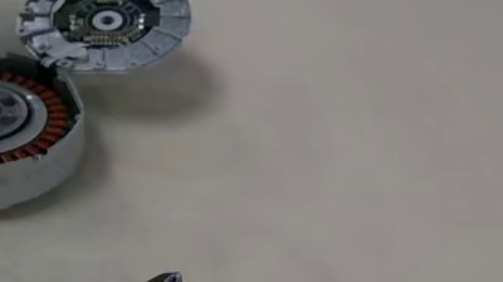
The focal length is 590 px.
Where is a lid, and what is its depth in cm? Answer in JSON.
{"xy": [97, 15], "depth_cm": 29.8}
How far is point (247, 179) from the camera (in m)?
0.288
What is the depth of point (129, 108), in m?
0.299
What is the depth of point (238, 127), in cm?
31.5
